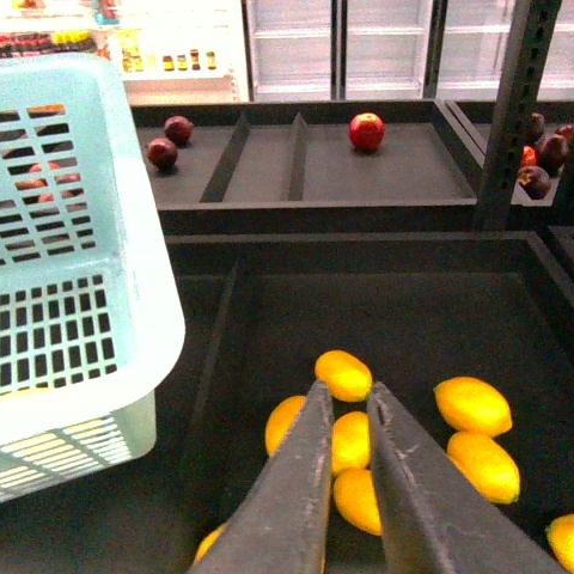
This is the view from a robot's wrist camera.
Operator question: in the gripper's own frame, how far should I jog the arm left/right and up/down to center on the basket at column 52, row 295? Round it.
You'd move 25 cm left and 15 cm down.
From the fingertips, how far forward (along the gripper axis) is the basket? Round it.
Estimated 30 cm.
